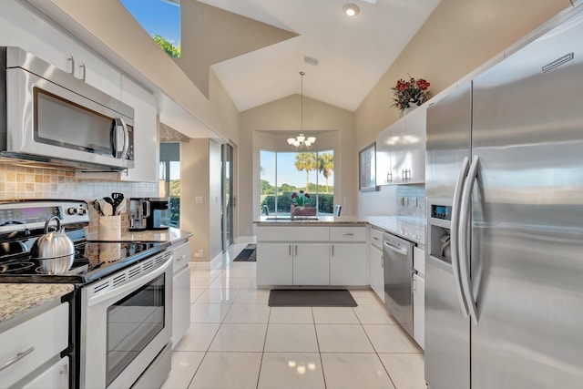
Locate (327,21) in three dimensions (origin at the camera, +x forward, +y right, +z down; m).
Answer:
(3.77, 0.46, -2.23)

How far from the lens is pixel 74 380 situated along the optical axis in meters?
1.14

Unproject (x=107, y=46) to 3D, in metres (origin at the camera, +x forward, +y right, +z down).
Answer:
(1.88, -1.18, -0.95)

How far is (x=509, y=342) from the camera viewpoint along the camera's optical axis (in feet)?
3.54

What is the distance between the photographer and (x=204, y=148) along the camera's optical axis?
492 centimetres

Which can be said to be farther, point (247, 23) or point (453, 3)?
point (247, 23)

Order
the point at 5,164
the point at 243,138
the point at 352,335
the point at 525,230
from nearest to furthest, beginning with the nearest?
the point at 525,230
the point at 5,164
the point at 352,335
the point at 243,138

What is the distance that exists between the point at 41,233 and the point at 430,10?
3869 mm

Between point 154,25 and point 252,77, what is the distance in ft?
6.99

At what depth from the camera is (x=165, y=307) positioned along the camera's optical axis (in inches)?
77.9

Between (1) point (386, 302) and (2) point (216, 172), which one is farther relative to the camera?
(2) point (216, 172)

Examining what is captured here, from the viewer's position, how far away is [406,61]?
382 cm

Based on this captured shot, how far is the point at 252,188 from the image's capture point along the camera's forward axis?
7.34 meters

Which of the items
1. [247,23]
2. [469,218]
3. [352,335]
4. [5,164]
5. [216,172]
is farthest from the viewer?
[216,172]

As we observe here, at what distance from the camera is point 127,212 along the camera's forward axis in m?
2.82

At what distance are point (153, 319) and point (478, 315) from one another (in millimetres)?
1758

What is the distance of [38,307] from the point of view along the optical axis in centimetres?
98

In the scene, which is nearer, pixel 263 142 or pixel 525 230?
pixel 525 230

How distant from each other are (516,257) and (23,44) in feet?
7.41

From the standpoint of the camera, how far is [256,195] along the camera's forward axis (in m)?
7.43

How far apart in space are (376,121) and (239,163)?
3513 mm

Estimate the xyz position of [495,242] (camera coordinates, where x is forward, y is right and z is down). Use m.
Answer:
(1.15, 0.80, 0.19)

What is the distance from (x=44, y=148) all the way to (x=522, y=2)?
2878 mm
